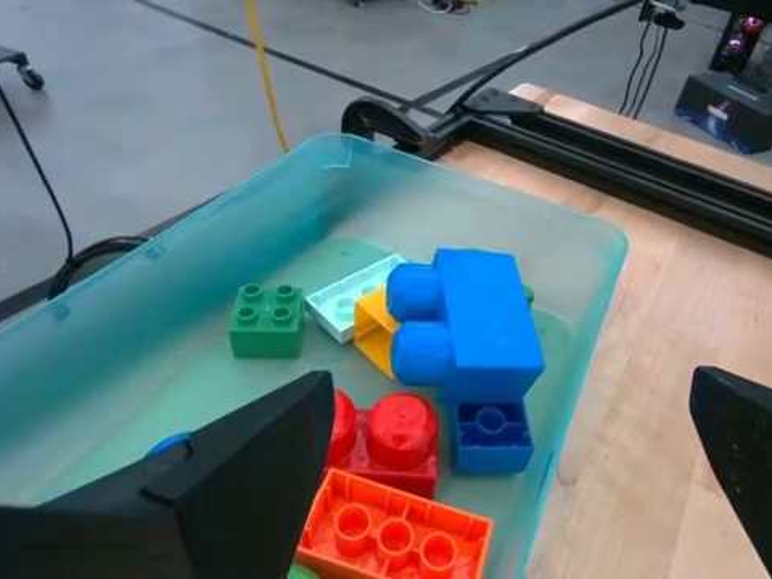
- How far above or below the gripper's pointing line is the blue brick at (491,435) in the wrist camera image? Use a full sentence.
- In the tool frame, the blue brick at (491,435)'s up/down displacement from the approach line is 6.9 cm down.
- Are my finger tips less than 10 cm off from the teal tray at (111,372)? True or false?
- False.
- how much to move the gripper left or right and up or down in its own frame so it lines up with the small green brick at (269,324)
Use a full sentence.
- The in-plane displacement from the gripper axis to the small green brick at (269,324) amounts to 10.4 cm to the left and 4.4 cm down.
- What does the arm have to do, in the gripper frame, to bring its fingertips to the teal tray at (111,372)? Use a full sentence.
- In the gripper's frame, the offset from the fingertips to the teal tray at (111,372) is 16.1 cm to the left, 5.2 cm down and 10.1 cm forward.
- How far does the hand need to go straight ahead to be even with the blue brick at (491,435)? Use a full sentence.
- Depth-wise, along the approach, the blue brick at (491,435) lies in front of the fingers by 8.2 cm.
